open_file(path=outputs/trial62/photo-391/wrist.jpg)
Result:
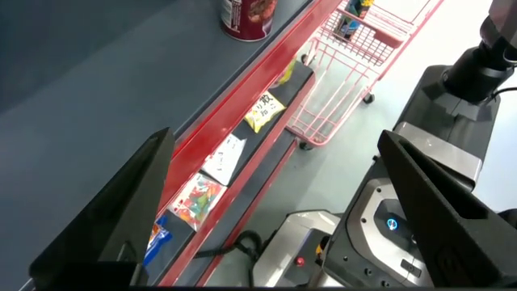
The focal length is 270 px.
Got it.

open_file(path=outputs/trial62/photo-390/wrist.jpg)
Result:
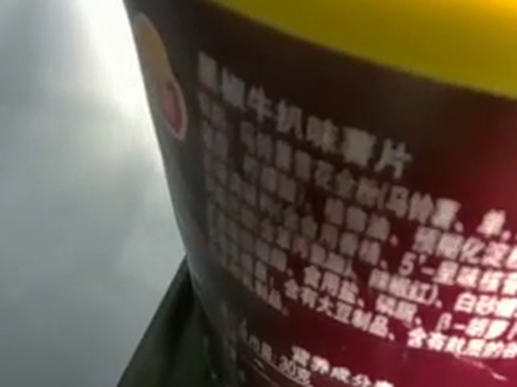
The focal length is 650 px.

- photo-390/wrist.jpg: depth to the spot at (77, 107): 12.4 inches
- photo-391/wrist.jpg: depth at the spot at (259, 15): 11.8 inches
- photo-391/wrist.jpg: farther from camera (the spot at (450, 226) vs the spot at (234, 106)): the spot at (234, 106)
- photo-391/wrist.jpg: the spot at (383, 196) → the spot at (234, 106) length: 10.7 inches
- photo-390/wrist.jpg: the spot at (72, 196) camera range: 11.0 inches
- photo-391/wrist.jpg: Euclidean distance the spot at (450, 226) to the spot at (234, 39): 11.7 inches
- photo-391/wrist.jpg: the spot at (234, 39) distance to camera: 12.5 inches
